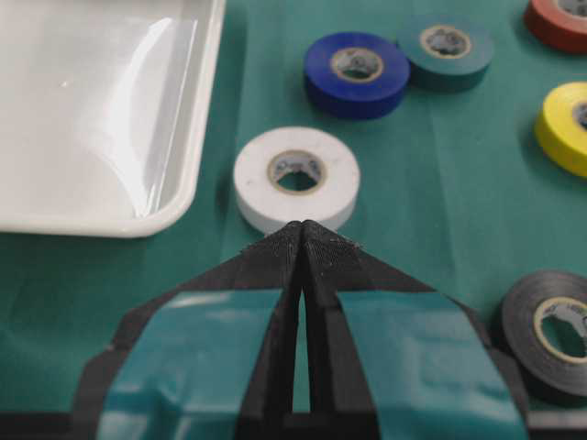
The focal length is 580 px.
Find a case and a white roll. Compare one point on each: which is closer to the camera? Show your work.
Case: at (93, 110), depth ≈ 39.9 cm
White roll: at (293, 209), depth ≈ 33.4 cm
Comparison: 33.4 < 39.9
Answer: white roll
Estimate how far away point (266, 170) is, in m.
0.352
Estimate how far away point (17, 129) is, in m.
0.383
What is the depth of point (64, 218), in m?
0.306
